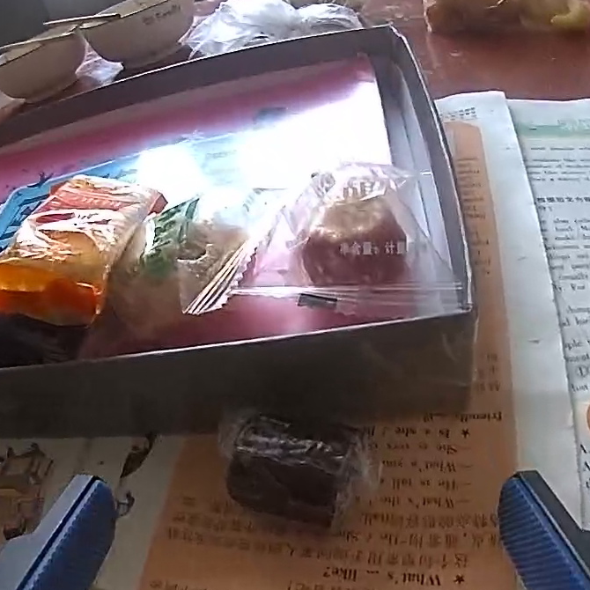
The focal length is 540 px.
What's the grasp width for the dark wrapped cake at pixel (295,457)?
1.3 inches.
